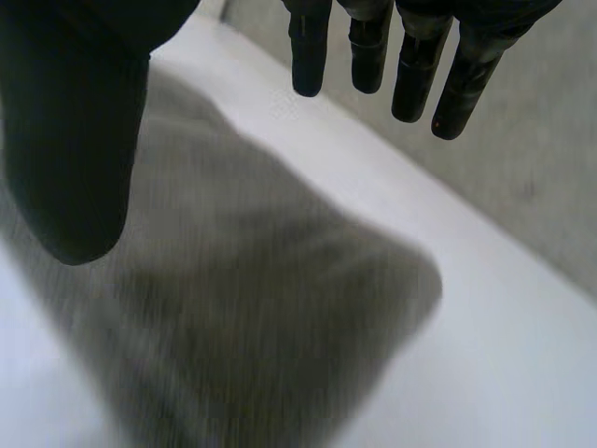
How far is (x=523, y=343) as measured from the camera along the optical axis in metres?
0.37

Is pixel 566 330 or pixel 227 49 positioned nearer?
pixel 566 330

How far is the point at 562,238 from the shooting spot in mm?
537

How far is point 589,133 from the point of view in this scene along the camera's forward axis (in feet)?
1.64

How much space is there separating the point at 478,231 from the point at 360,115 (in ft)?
1.05

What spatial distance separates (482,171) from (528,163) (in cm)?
6.4

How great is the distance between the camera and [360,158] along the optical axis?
0.54 m

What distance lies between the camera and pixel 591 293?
52.3 centimetres

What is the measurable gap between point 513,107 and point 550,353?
361 mm

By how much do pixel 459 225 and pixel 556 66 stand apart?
26.3cm

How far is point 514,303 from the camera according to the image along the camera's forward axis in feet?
1.34

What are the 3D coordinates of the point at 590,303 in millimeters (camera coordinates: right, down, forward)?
(413, 116, 508)

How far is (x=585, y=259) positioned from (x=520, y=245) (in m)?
0.08

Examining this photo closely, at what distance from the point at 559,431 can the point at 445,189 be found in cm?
39.2

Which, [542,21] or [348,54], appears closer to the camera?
[542,21]

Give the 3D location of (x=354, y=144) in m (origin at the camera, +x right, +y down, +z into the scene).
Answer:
(0.095, -0.122, 0.584)

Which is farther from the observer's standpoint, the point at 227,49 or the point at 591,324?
the point at 227,49

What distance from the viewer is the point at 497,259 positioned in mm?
480

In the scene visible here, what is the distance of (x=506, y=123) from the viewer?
1.835ft

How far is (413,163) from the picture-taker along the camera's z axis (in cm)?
65.6

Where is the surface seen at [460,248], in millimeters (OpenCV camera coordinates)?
(202, 34, 448)
